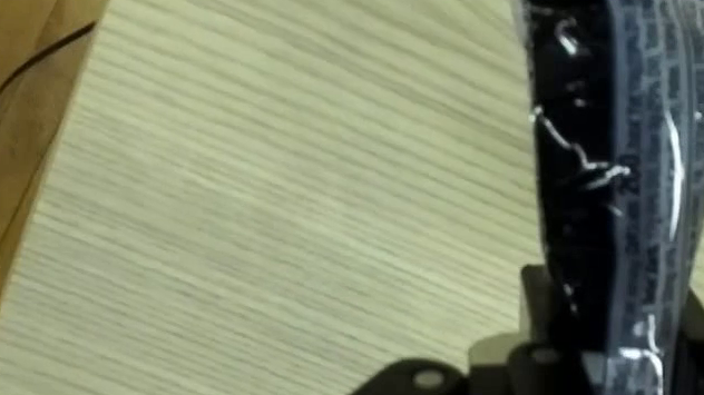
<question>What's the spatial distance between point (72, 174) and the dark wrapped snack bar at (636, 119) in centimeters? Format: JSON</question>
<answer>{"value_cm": 18.9}</answer>
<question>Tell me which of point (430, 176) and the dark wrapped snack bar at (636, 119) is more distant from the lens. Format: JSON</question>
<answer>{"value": "point (430, 176)"}</answer>
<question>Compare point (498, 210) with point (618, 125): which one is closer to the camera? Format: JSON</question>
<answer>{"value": "point (618, 125)"}</answer>
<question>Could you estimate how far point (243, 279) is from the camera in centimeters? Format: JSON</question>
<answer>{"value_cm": 27.2}</answer>
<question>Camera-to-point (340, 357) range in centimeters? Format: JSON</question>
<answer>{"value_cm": 28.0}</answer>
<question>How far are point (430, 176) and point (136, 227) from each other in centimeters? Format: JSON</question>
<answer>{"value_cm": 9.5}</answer>
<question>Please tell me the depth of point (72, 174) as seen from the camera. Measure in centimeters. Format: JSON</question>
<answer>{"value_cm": 26.3}</answer>
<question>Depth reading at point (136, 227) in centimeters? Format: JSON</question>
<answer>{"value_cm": 26.8}</answer>
